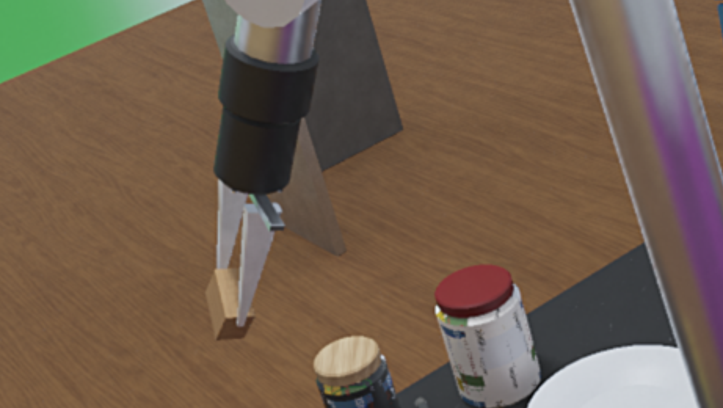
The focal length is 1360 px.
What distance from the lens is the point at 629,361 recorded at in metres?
1.349

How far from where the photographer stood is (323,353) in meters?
1.286

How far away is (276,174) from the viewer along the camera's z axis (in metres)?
1.013

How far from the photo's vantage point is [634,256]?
5.090 ft

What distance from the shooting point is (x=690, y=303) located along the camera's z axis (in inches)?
33.34

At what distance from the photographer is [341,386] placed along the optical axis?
1.255 meters

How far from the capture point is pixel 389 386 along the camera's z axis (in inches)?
50.24

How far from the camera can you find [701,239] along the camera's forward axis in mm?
824
